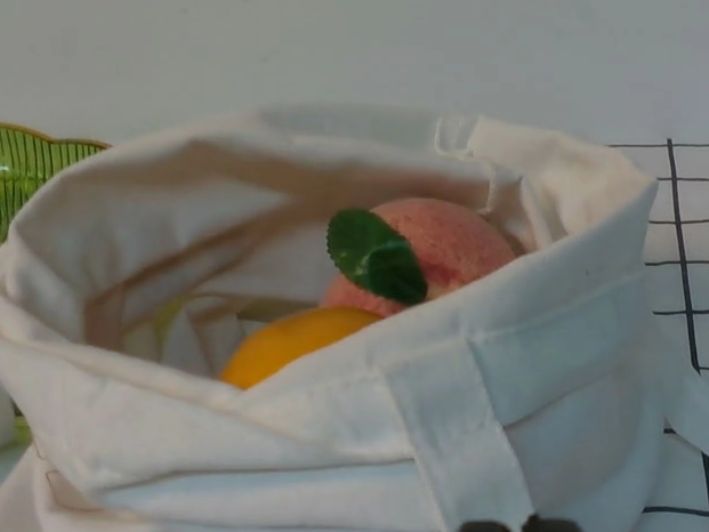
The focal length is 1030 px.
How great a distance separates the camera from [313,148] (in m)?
0.364

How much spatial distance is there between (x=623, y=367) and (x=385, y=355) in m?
0.086

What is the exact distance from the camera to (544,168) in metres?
0.367

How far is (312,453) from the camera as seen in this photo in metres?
0.253

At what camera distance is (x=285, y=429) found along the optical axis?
0.832 ft

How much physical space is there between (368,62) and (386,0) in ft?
0.122

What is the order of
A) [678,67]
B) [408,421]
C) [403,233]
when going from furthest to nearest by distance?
[678,67] > [403,233] > [408,421]

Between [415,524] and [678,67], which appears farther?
[678,67]

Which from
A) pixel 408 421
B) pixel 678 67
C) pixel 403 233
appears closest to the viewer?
pixel 408 421

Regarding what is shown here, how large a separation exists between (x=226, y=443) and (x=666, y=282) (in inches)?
10.35

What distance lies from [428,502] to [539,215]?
0.140 metres

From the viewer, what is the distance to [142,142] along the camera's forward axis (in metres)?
0.346

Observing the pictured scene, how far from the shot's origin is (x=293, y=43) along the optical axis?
1.869ft

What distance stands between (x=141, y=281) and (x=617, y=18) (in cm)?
30.7

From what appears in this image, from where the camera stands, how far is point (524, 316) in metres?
0.257

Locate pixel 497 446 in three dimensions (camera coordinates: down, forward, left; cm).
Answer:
(4.5, 25.2, -3.5)

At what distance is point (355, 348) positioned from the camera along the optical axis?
0.826 ft

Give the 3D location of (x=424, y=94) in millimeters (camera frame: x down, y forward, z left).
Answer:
(-95, 580, -39)

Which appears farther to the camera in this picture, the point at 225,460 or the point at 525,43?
the point at 525,43

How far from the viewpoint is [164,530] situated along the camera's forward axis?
0.287 metres

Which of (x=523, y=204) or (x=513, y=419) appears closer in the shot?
(x=513, y=419)

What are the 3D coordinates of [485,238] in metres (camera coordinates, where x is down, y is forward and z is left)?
(-0.009, 0.344, -0.044)

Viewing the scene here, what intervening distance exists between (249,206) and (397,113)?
6.5 centimetres
